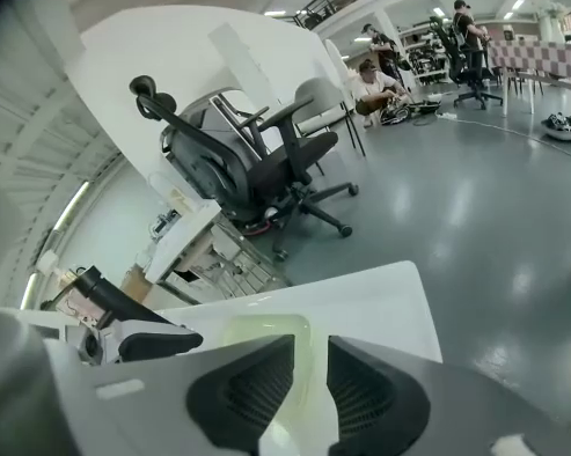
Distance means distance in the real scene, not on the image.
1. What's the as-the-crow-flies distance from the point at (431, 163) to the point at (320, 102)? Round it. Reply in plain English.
Straight-line distance, the point at (431, 163) to the point at (320, 102): 88 cm.
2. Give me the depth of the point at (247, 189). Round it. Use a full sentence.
Measured from the camera, the point at (247, 189) is 70 cm away.
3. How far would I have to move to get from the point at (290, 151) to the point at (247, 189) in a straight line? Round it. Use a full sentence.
The distance from the point at (290, 151) to the point at (247, 189) is 22 cm.
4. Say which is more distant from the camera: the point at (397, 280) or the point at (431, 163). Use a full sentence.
Of the pair the point at (397, 280) and the point at (431, 163), the one farther out is the point at (431, 163).
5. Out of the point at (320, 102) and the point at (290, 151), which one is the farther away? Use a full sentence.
Comparing how far the point at (320, 102) and the point at (290, 151) are from the camera, the farther is the point at (320, 102).
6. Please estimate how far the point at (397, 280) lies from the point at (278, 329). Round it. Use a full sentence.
The actual distance between the point at (397, 280) and the point at (278, 329) is close to 12 cm.
